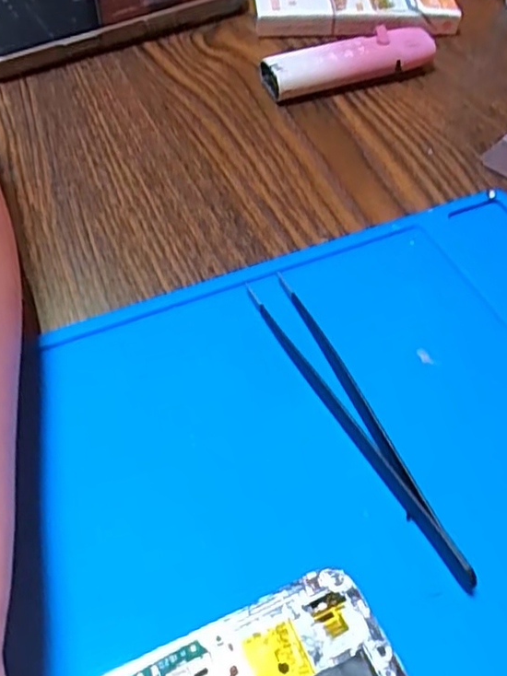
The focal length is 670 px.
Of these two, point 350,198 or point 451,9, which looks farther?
point 451,9

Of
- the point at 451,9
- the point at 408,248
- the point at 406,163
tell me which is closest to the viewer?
the point at 408,248

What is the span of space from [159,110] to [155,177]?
4.8 cm

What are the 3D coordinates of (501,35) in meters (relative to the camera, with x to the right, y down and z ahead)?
(0.132, -0.162, 0.354)

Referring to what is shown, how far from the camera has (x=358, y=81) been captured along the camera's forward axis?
12.35 inches

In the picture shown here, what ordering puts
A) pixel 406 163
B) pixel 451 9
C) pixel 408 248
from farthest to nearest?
pixel 451 9 → pixel 406 163 → pixel 408 248

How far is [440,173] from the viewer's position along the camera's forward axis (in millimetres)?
281

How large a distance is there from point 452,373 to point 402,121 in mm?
139

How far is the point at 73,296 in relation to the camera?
0.236 m

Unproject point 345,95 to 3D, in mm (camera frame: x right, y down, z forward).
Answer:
(43, -114, 311)

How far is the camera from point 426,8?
0.337 meters

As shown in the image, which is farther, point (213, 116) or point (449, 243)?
point (213, 116)

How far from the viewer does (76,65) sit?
322mm

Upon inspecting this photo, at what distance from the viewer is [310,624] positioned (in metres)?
0.169

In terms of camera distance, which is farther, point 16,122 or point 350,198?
point 16,122

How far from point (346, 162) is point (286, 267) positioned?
2.75 inches

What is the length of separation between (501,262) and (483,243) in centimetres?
1.0

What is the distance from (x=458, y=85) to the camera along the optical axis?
32.3 centimetres

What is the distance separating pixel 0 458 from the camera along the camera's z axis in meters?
0.164

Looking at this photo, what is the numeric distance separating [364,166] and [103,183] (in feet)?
0.360

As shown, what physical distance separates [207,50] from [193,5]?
2.9cm

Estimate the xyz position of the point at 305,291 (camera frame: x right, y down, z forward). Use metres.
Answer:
(0.018, -0.017, 0.237)

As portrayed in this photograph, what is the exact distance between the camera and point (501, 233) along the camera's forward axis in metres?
0.257
